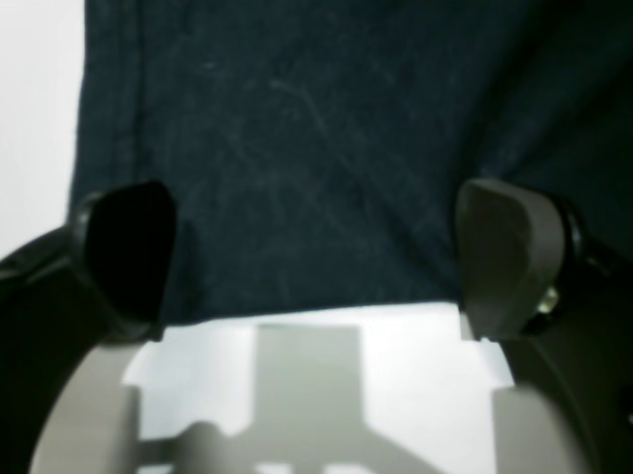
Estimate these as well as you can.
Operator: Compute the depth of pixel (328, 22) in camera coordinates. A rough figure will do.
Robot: 0.13 m
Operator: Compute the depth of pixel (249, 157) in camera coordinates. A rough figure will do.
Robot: 0.12 m
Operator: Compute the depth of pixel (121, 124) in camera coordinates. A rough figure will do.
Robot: 0.12 m
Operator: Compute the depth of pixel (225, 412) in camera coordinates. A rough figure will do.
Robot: 0.12 m
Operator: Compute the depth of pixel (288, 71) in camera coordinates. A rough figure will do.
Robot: 0.12 m
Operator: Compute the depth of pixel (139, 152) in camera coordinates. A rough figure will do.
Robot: 0.12 m
